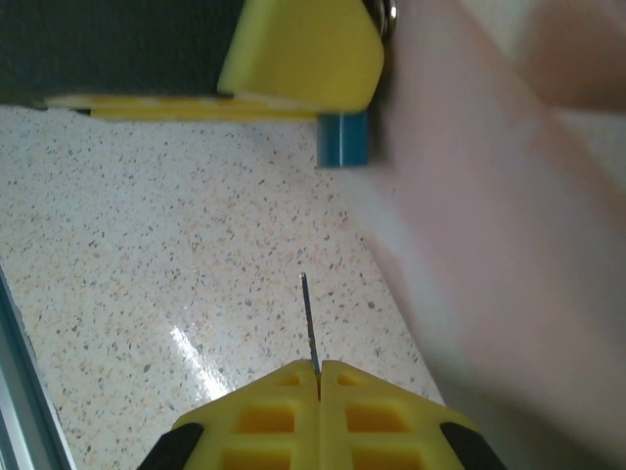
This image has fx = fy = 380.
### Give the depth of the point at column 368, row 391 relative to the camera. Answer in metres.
The depth of the point at column 368, row 391 is 0.075 metres.

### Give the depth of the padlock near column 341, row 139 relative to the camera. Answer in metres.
The depth of the padlock near column 341, row 139 is 0.085 metres.

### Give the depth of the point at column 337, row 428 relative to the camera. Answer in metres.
The depth of the point at column 337, row 428 is 0.062 metres.

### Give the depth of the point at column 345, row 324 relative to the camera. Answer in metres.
The depth of the point at column 345, row 324 is 0.204 metres.

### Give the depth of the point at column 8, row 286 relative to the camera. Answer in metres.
The depth of the point at column 8, row 286 is 0.270 metres.

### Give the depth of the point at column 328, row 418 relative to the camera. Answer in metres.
The depth of the point at column 328, row 418 is 0.065 metres.

